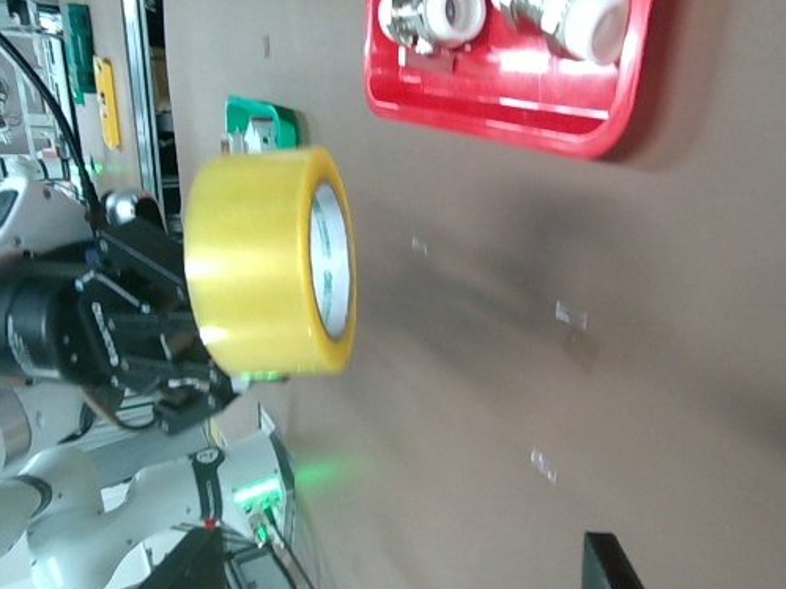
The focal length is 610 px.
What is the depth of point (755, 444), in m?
0.335
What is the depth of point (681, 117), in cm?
34.2
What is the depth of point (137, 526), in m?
1.000
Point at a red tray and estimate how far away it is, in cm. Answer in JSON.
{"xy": [511, 92], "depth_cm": 45.5}
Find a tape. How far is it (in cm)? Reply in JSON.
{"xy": [268, 241], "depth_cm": 24.7}
